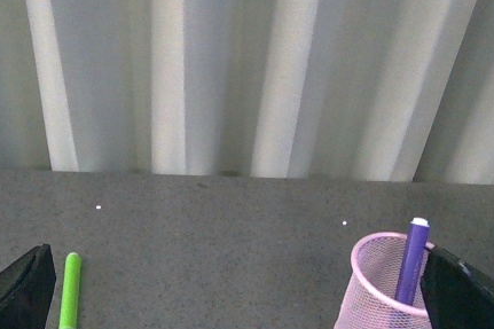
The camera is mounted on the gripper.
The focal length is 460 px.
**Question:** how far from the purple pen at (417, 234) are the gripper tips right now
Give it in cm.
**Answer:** Estimated at 33.1 centimeters.

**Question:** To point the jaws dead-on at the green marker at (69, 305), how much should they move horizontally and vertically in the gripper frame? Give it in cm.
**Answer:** Shift 12.5 centimeters to the left and 25.6 centimeters down.

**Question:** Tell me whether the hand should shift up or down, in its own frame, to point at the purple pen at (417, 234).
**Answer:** For pointing at the purple pen at (417, 234), the required vertical shift in gripper coordinates is down.

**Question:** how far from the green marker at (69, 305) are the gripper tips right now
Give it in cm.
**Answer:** Estimated at 36.7 centimeters.

